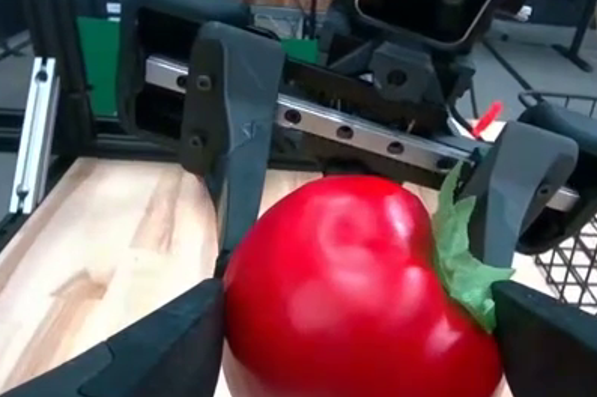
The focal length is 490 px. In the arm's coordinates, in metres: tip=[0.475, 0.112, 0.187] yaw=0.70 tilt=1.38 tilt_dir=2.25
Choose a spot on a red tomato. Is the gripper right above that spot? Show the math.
Red tomato: pixel (361, 361)
Where the gripper would land: (371, 307)
Offset right in the picture: about -0.004 m
Offset up in the picture: about -0.020 m
Picture right, in the arm's axes = (cos(yaw), sin(yaw)) = (cos(0.70), sin(0.70)) = (0.765, 0.644)
Picture up, in the arm's axes = (-sin(yaw), cos(yaw)) = (-0.644, 0.765)
Move = offset right * picture right + offset up * picture up = -0.004 * (0.765, 0.644) + (-0.020) * (-0.644, 0.765) = (0.010, -0.018) m
Goal = tip + move = (0.475, 0.112) + (0.010, -0.018) = (0.485, 0.094) m
Length of the move = sqrt(0.010^2 + (-0.018)^2) = 0.021 m
Lined up (within 0.02 m)? 0.021 >= 0.02, so no
